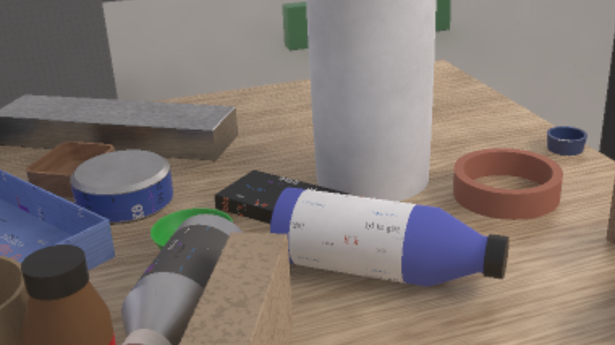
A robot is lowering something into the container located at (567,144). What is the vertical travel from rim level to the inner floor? Approx. 1.4 cm.
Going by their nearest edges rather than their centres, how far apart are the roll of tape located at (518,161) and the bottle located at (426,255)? Approx. 8.1 cm.
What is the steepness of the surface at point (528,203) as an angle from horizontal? Approx. 90 degrees.
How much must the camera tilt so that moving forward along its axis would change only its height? Approx. 64 degrees.
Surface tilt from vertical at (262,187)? Approx. 90 degrees.
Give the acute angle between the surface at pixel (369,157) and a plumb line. Approx. 1 degree.
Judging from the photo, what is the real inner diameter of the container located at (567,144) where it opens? Approx. 3.3 cm.
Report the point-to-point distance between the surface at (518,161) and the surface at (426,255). Approx. 21.9 cm.
